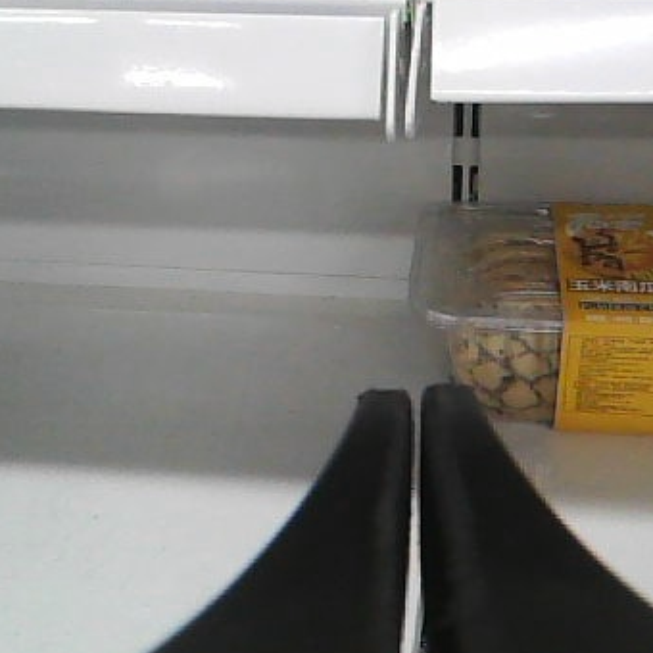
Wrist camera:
- the yellow label located at <623, 319> horizontal side vs hand: Right
- the yellow label located at <623, 319> approach depth from the gripper tips: 36.0 cm
